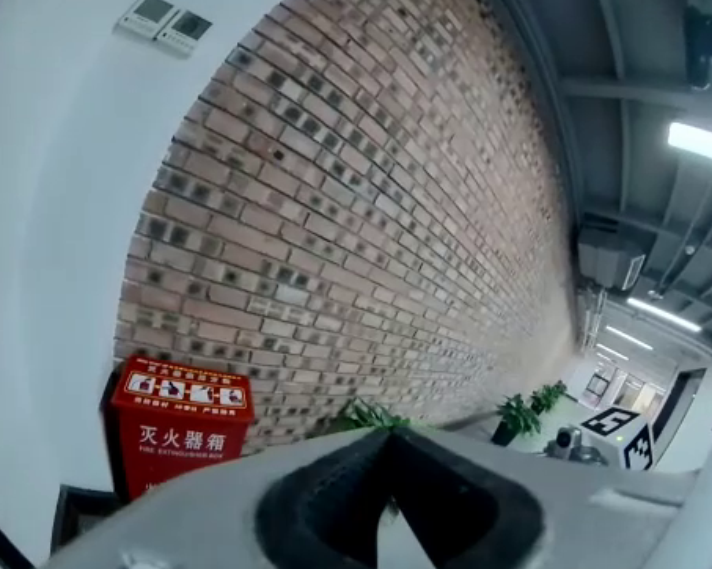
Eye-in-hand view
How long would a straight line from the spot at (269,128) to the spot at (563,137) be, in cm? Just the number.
225.1
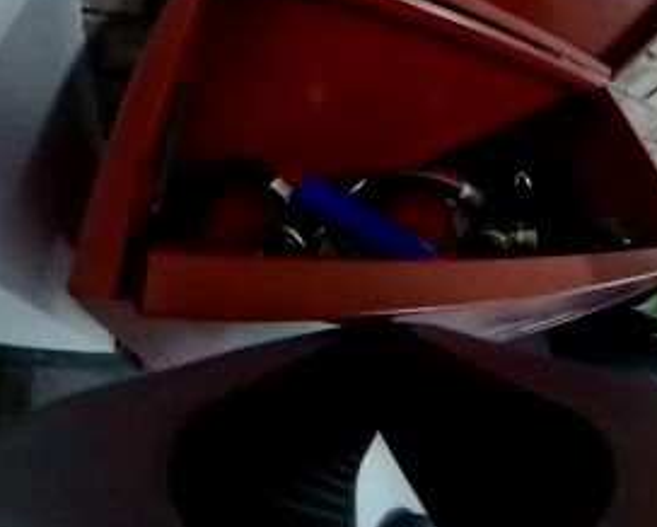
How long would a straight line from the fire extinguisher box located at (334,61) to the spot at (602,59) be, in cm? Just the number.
24.3
